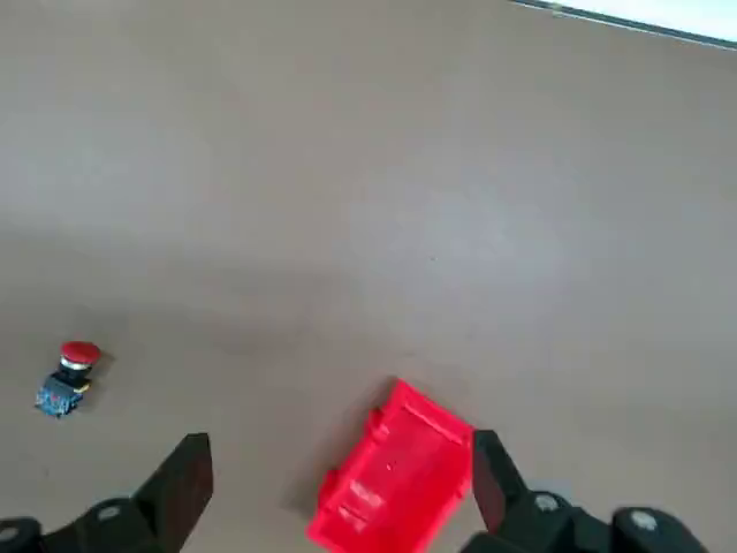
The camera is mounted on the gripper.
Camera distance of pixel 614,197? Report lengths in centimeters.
Looking through the camera, pixel 614,197 is about 50.5cm away.
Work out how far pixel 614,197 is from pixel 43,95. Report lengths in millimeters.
The segment joining pixel 614,197 and pixel 43,95 has a length of 654mm.
